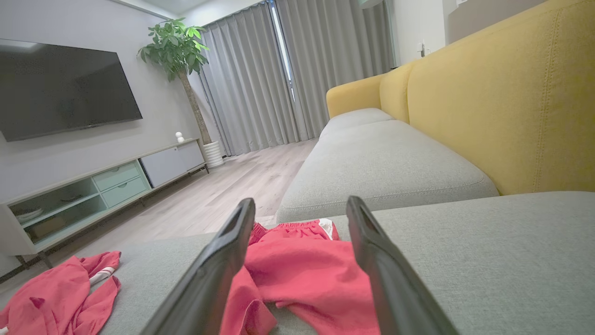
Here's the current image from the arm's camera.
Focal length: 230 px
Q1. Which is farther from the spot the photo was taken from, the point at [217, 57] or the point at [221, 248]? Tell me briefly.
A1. The point at [217, 57] is further.

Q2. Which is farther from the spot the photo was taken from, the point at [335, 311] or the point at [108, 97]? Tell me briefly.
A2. The point at [108, 97] is further.

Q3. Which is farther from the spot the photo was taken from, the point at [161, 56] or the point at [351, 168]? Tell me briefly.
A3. The point at [161, 56] is further.

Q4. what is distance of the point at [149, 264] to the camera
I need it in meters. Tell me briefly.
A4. I'd estimate 0.435 meters.

